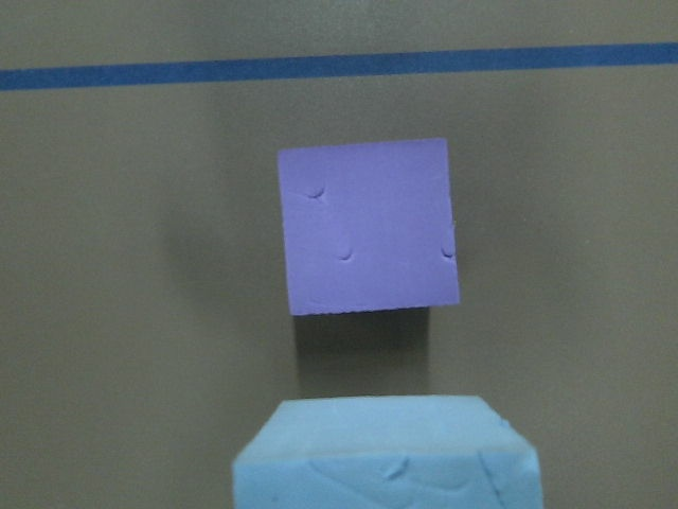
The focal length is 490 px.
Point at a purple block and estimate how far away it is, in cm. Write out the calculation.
Pixel: (368, 226)
Opposite edges: (283, 234), (453, 220)
Size in pixels = sqrt((453 - 283)^2 + (234 - 220)^2) = 171 px
Actual size: about 6.1 cm
Depth = focal length * actual size / size in pixels = 490 * 6.1 / 171 = 17.5 cm
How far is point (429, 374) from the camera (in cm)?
23.6
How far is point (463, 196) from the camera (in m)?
0.23
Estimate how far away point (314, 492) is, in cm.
11.3
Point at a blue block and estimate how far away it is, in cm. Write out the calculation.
Pixel: (386, 455)
Opposite edges: (239, 452), (536, 452)
Size in pixels = 536 - 239 = 297 px
Actual size: about 7.1 cm
Depth = focal length * actual size / size in pixels = 490 * 7.1 / 297 = 11.7 cm
